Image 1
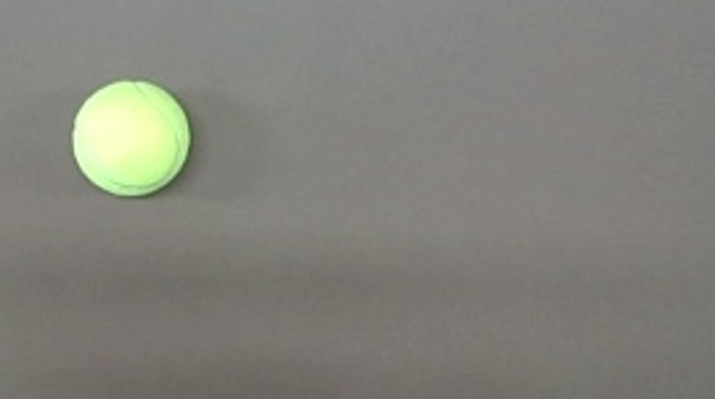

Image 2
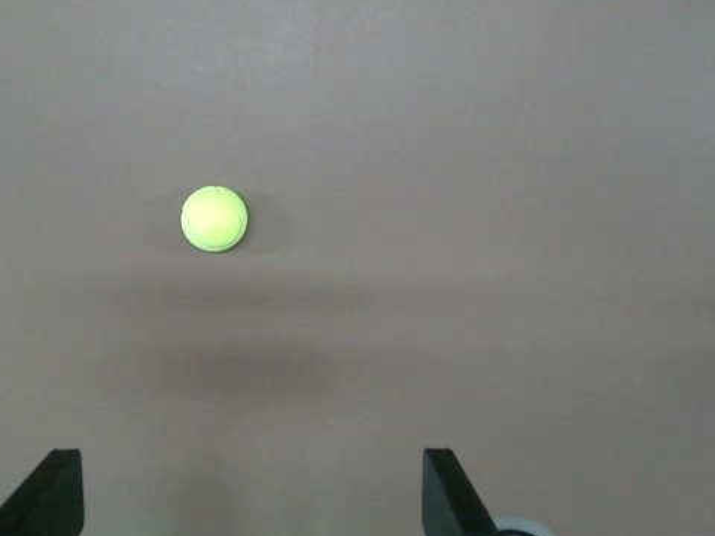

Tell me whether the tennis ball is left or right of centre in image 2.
left
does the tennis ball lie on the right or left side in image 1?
left
